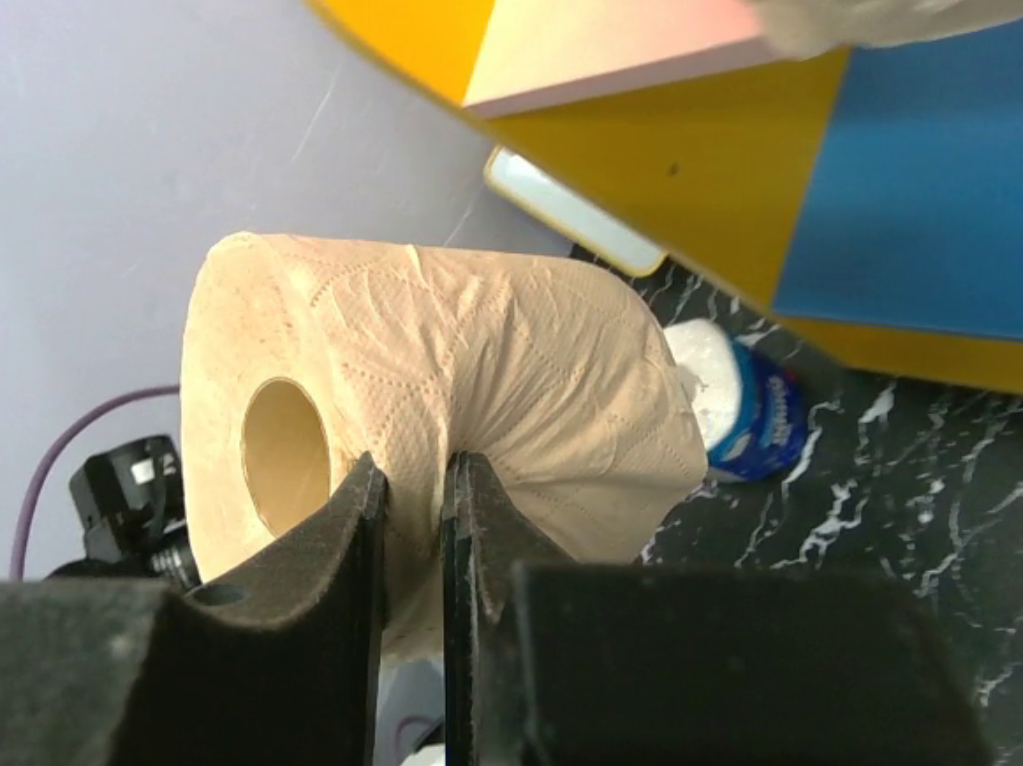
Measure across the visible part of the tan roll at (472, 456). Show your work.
Physical span ≈ 14.7 cm
Edge pixels: (181, 431), (701, 476)
Apparent span = √((701 − 181)² + (476 − 431)²) = 522 px
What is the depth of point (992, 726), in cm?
41.8
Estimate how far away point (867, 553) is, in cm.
49.2
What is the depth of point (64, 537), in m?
0.625
